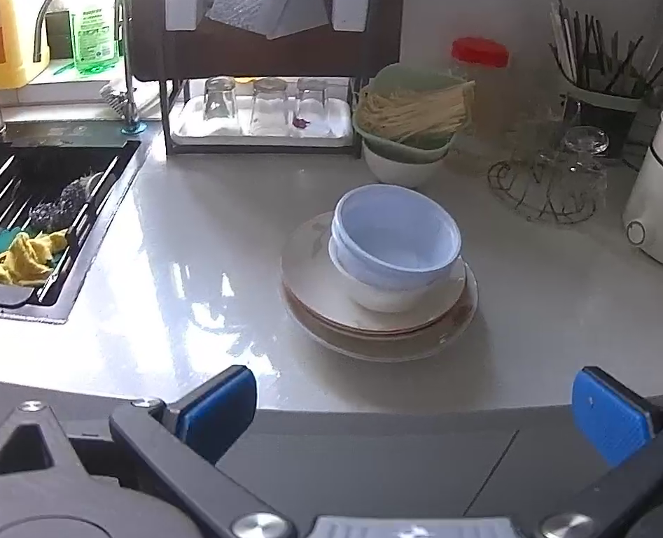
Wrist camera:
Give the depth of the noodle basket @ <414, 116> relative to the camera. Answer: About 25.1 inches.
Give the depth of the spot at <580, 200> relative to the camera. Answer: About 28.5 inches.
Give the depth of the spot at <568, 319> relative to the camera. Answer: About 21.5 inches.
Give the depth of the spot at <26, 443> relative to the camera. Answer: About 3.4 inches.
